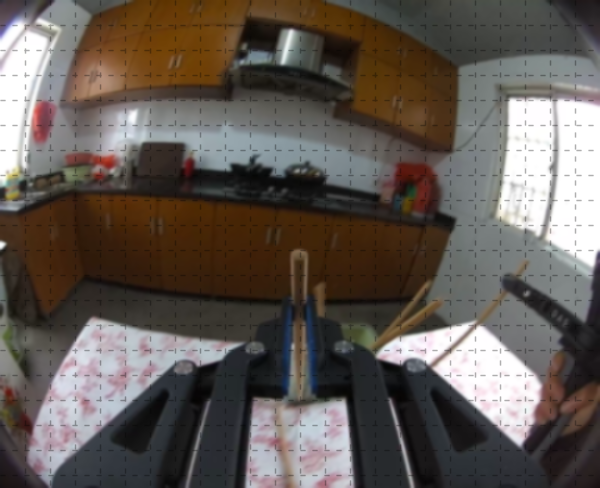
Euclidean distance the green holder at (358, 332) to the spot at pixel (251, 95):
183 centimeters
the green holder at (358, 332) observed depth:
34 centimeters
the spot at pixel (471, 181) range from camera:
148 centimeters
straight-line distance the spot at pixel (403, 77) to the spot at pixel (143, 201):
206 centimeters
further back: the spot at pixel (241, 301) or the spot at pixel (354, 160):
the spot at pixel (354, 160)
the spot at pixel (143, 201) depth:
114 centimeters
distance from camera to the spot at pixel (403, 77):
134 centimeters
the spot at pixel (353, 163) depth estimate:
188 centimeters
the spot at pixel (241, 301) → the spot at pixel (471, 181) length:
205 centimeters
